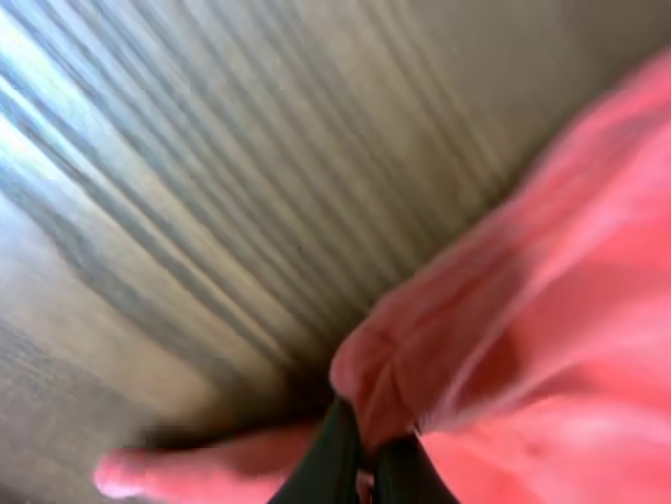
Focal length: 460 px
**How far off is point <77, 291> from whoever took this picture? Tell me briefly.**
14.3 cm or so.

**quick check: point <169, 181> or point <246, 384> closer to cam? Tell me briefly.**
Closer: point <169, 181>

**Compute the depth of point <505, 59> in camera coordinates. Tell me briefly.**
Roughly 12.3 cm.

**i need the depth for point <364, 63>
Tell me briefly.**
12.1 cm from the camera.

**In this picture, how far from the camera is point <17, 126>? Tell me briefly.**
12.1 cm.

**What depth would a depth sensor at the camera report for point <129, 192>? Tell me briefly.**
13.1 cm, roughly.

